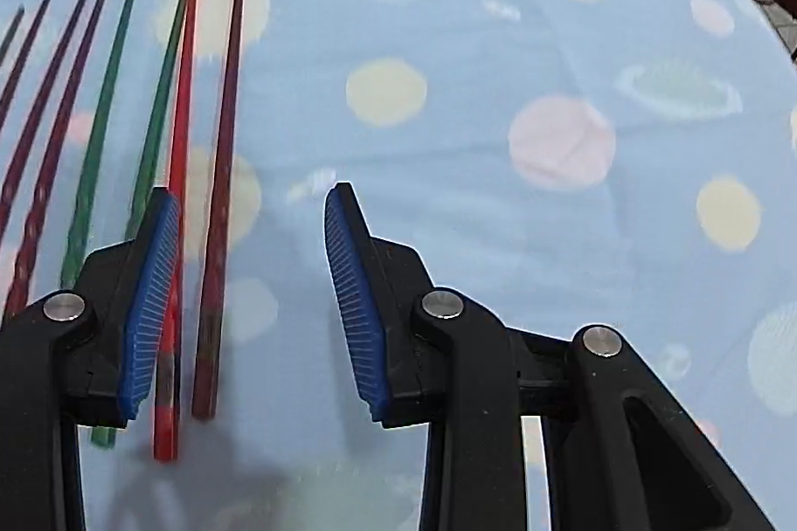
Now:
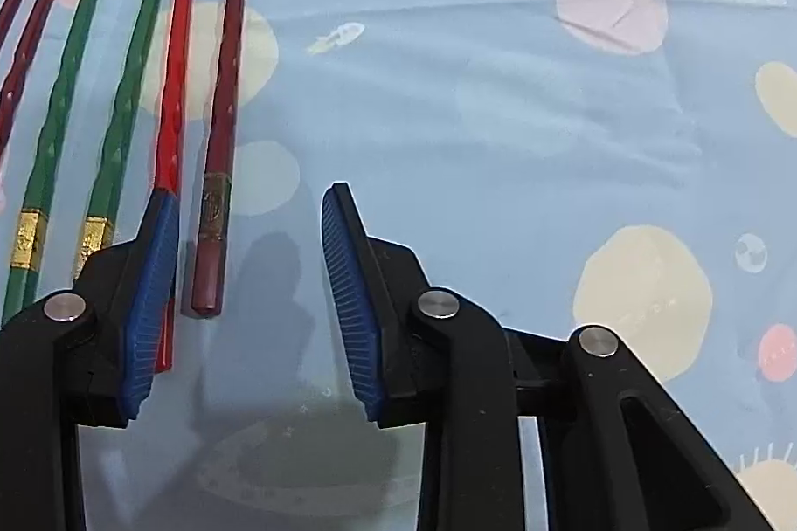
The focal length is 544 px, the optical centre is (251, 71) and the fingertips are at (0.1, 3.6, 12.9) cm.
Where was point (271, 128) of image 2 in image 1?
[255, 268]
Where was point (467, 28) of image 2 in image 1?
[429, 172]
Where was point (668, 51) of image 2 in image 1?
[613, 182]
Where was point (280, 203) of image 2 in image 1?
[263, 330]
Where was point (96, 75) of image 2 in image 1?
[106, 217]
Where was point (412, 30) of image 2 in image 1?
[380, 176]
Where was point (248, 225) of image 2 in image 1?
[237, 349]
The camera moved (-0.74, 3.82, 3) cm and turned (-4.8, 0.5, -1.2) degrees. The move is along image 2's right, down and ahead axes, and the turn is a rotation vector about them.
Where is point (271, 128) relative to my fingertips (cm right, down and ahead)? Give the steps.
Same point in image 1: (255, 268)
Lens distortion: too large to triangulate
Depth by eye: about 16.3 cm
Right of the camera = (x - centre x) * depth / focal length = (271 - 251) * 16.3 / 544 = 0.6 cm
Down from the camera = (y - centre y) * depth / focal length = (128 - 71) * 16.3 / 544 = 1.7 cm
From the fingertips = (right, down, depth) - fingertips = (0.6, 1.7, 16.3) - (0.1, 3.6, 12.9) = (0.5, -1.9, 3.4) cm
Is that point where the fingertips would close? no
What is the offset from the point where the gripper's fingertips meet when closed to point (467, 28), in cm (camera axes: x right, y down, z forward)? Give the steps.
Same point in image 1: (429, 172)
Lens distortion: too large to triangulate
Depth by eye: about 17.2 cm
Right of the camera: about 7.3 cm
Down from the camera: about -1.4 cm
From the fingertips = (right, down, depth) - fingertips = (7.3, -1.4, 17.2) - (0.1, 3.6, 12.9) = (7.2, -5.0, 4.3) cm
Is that point where the fingertips would close? no
